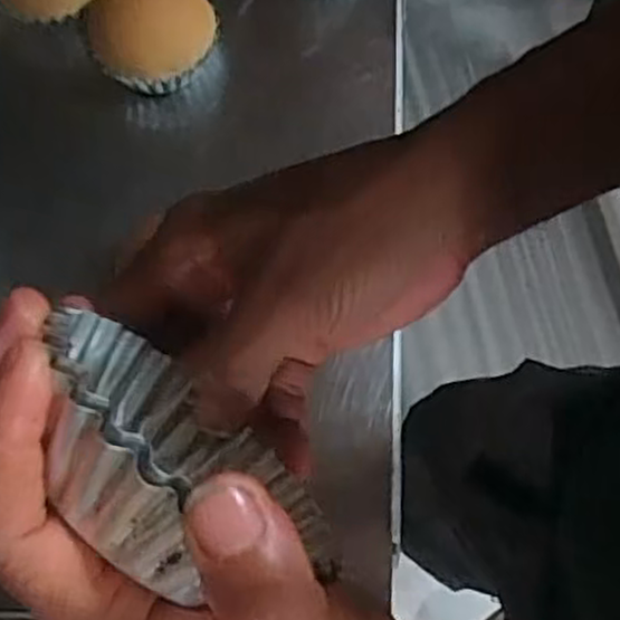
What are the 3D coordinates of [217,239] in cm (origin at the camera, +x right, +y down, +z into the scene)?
(-2.9, -2.2, 27.3)

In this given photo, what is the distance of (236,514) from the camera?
6.95 inches

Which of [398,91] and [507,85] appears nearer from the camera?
[507,85]

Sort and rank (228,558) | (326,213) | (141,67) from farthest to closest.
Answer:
(141,67) > (326,213) > (228,558)

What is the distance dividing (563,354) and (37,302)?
1.161 meters

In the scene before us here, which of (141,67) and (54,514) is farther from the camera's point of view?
(141,67)

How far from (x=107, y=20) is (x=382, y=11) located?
219 mm

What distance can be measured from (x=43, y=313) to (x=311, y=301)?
0.259 feet

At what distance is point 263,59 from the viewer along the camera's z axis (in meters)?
0.668

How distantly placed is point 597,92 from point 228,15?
41.2 cm

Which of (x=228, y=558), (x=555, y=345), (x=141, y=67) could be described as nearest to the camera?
(x=228, y=558)

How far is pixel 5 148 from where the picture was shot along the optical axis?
2.581 ft

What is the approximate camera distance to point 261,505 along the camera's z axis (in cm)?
18.0

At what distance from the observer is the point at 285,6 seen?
0.681m

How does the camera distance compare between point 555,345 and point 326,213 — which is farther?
point 555,345

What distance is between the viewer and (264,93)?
0.665 metres

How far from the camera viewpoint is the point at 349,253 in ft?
0.853

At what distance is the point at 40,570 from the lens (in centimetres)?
19.4

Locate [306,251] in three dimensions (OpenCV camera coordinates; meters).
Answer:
(-0.001, -0.017, 0.255)

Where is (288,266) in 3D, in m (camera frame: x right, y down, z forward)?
(-0.006, -0.013, 0.254)

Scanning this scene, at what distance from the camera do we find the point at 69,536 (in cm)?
20.0
